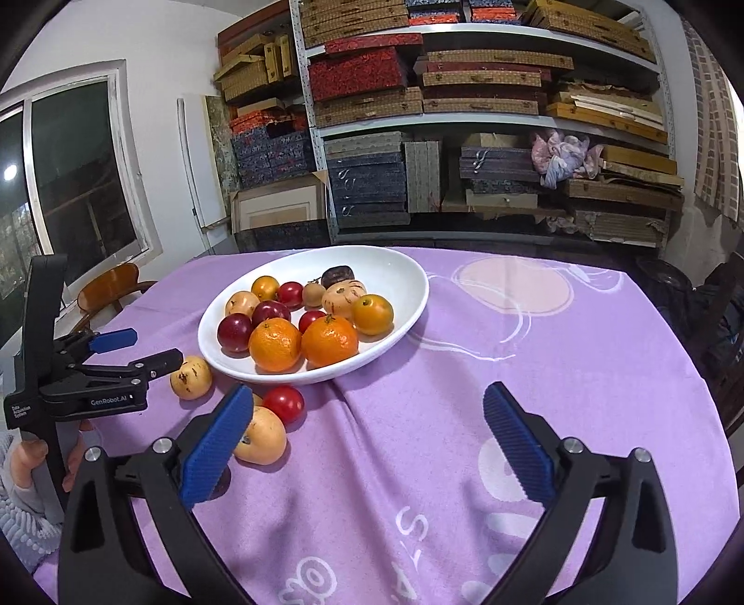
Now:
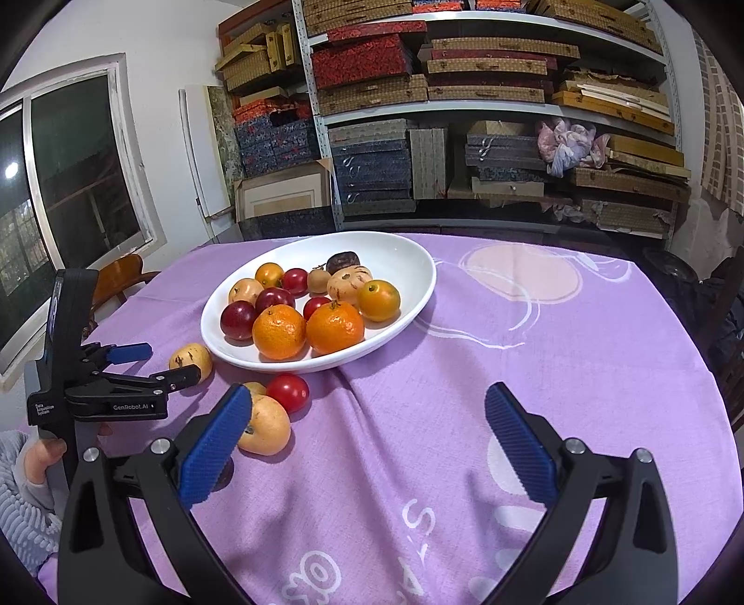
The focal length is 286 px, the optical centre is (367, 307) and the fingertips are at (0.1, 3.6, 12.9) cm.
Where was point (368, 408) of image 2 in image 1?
[361, 418]
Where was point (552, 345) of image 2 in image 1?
[543, 355]
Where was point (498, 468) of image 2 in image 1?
[489, 476]
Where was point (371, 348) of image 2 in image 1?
[365, 361]
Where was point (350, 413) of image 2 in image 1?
[344, 423]
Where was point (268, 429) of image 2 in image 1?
[264, 439]
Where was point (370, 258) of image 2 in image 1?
[364, 273]
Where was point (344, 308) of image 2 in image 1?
[339, 322]
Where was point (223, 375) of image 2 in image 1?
[222, 387]
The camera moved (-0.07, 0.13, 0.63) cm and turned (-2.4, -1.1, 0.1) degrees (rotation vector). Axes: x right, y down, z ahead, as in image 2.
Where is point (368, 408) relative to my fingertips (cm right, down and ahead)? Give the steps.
Match in image 1: (361, 418)
Lens distortion: small
Without the rotation = (361, 418) rotated by (2.4, 1.1, -0.1) degrees = (367, 404)
Parallax in y = 404 - 408 = -4 px, too small to triangulate
Estimated depth ~ 19.0 cm
Right of the camera ~ 0.0 cm
Down from the camera ~ 7.0 cm
From the fingertips = (right, down, depth) - fingertips = (0.0, 7.0, 19.0) - (0.1, 3.6, 12.9) = (-0.1, 3.4, 6.1) cm
Between the fingers? no
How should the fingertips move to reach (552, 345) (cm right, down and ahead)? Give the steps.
Match in image 1: (543, 355)
Lens distortion: too large to triangulate
Estimated depth ~ 21.2 cm
Right of the camera ~ 16.2 cm
Down from the camera ~ 3.3 cm
From the fingertips = (right, down, depth) - fingertips = (16.2, 3.3, 21.2) - (0.1, 3.6, 12.9) = (16.1, -0.3, 8.3) cm
Between the fingers? no
